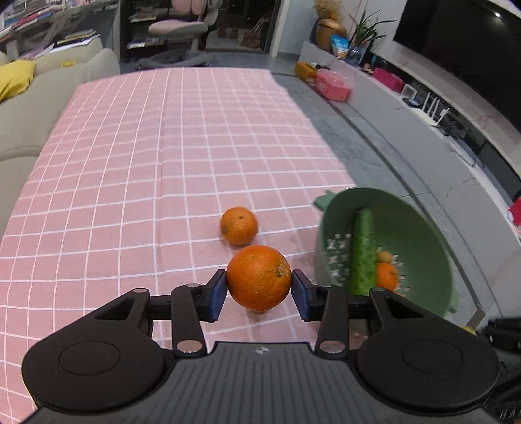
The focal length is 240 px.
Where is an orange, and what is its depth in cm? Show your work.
Position in the image: (257, 273)
Edge pixels: (258, 245), (258, 311)
Apparent size = 311 - 245 = 66 px
Physical size ≈ 3.9 cm
Depth = focal length · physical size / apparent size = 240 · 3.9 / 66 = 14.2 cm
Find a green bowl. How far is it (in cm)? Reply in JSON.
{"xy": [402, 233], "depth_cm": 31.3}
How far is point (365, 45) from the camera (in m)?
1.65
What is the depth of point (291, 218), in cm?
35.0
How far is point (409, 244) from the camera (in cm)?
30.9
